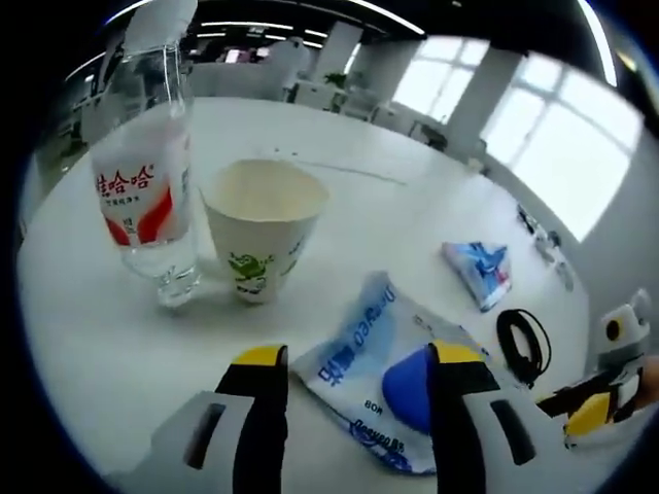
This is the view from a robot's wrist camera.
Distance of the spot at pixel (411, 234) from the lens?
around 29.0 centimetres
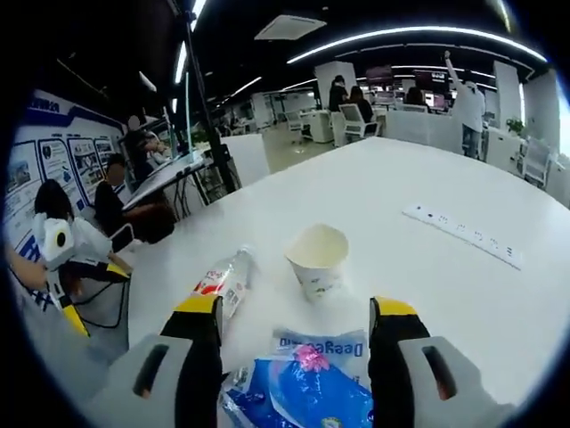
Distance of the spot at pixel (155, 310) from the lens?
around 23.5 centimetres
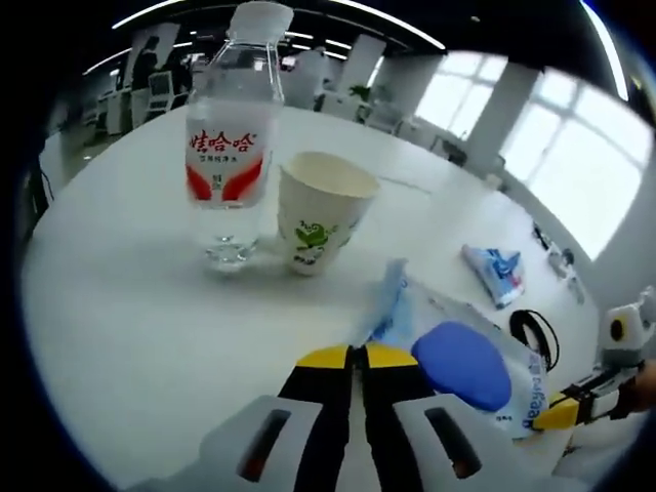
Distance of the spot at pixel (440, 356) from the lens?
around 14.1 centimetres
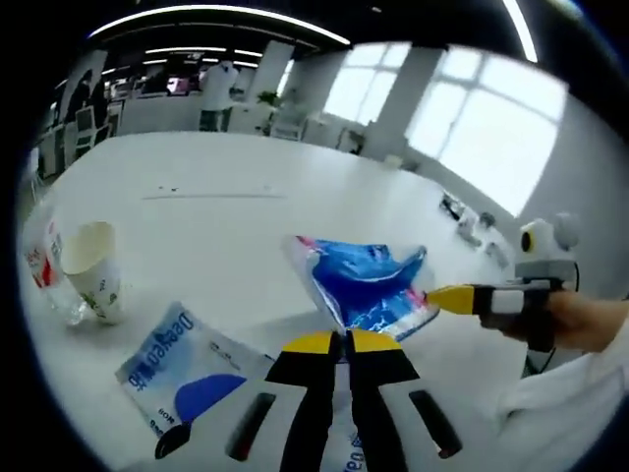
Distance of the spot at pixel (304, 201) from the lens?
around 44.0 centimetres
